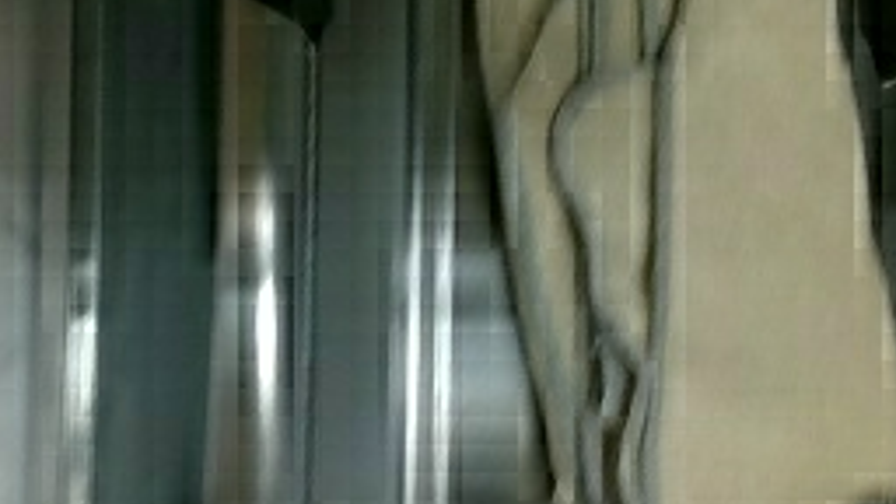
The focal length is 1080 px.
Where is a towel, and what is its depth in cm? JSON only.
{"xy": [726, 407], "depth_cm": 30.1}
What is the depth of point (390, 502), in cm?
30.0
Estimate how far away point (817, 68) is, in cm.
32.0
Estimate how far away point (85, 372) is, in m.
0.412
